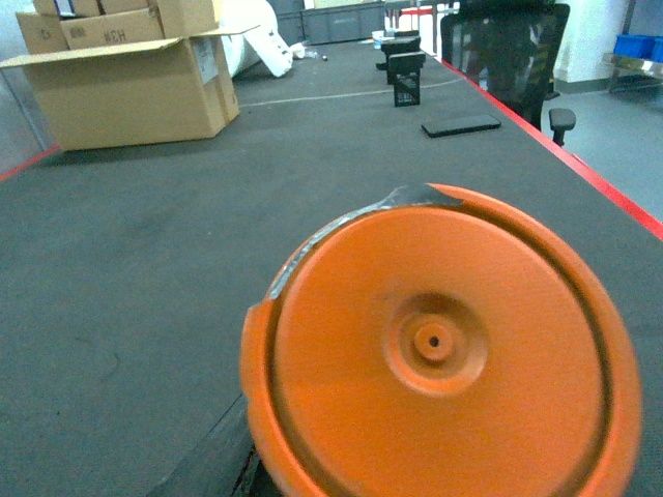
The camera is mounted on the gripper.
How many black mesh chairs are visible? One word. One
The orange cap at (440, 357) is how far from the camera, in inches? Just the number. 3.1
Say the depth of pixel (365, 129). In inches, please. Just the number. 41.5
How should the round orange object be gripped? By its outer rim
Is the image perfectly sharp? No, the image looks somewhat soft and grainy.
